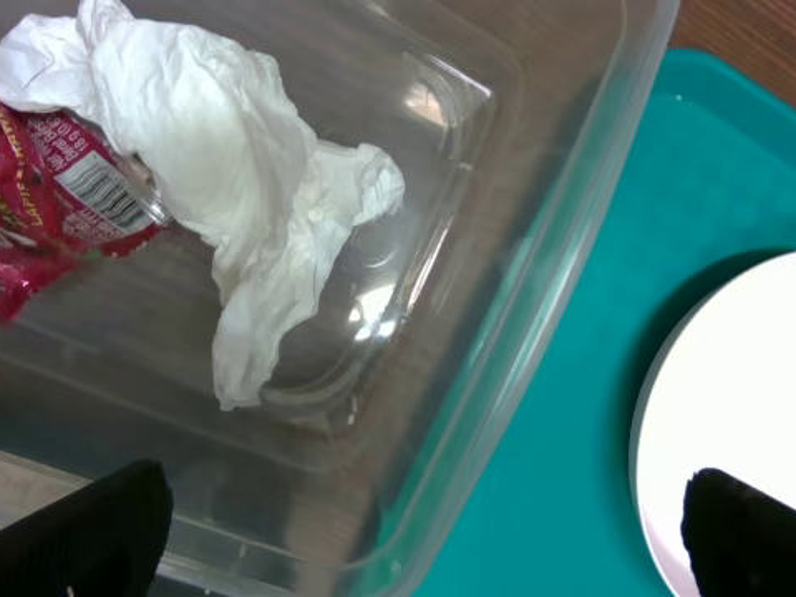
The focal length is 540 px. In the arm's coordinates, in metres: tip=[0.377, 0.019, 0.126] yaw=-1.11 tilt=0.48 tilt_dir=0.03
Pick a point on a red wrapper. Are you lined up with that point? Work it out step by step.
Red wrapper: pixel (50, 201)
Spot straight below the gripper: (359, 372)
Offset right in the image ≈ -0.103 m
Offset up in the image ≈ 0.062 m
Image right, in the arm's axes = (cos(yaw), sin(yaw)) = (cos(-1.11), sin(-1.11)) = (0.445, -0.896)
Image up, in the arm's axes = (-sin(yaw), cos(yaw)) = (0.896, 0.445)
Move = offset right · image right + offset up · image up = -0.103 · (0.445, -0.896) + 0.062 · (0.896, 0.445) = (0.010, 0.120) m
New position = tip + move = (0.377, 0.019) + (0.010, 0.120) = (0.387, 0.139) m
Distance to move = √(0.010² + 0.120²) = 0.120 m
Lined up (within 0.02 m)? 0.120 ≥ 0.02, so no
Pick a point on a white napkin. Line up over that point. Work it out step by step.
White napkin: pixel (271, 189)
Spot straight below the gripper: (359, 372)
Offset right in the image ≈ -0.033 m
Offset up in the image ≈ 0.067 m
Image right, in the arm's axes = (cos(yaw), sin(yaw)) = (cos(-1.11), sin(-1.11)) = (0.445, -0.896)
Image up, in the arm's axes = (-sin(yaw), cos(yaw)) = (0.896, 0.445)
Move = offset right · image right + offset up · image up = -0.033 · (0.445, -0.896) + 0.067 · (0.896, 0.445) = (0.045, 0.059) m
New position = tip + move = (0.377, 0.019) + (0.045, 0.059) = (0.422, 0.078) m
Distance to move = √(0.045² + 0.059²) = 0.074 m
Lined up before moving (within 0.02 m)? 0.074 ≥ 0.02, so no
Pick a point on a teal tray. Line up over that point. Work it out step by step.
Teal tray: pixel (747, 189)
Spot straight below the gripper: (359, 372)
Offset right in the image ≈ 0.185 m
Offset up in the image ≈ 0.085 m
Image right, in the arm's axes = (cos(yaw), sin(yaw)) = (cos(-1.11), sin(-1.11)) = (0.445, -0.896)
Image up, in the arm's axes = (-sin(yaw), cos(yaw)) = (0.896, 0.445)
Move = offset right · image right + offset up · image up = 0.185 · (0.445, -0.896) + 0.085 · (0.896, 0.445) = (0.158, -0.128) m
New position = tip + move = (0.377, 0.019) + (0.158, -0.128) = (0.535, -0.109) m
Distance to move = √(0.158² + (-0.128)²) = 0.203 m
Lined up before moving (within 0.02 m)? 0.203 ≥ 0.02, so no
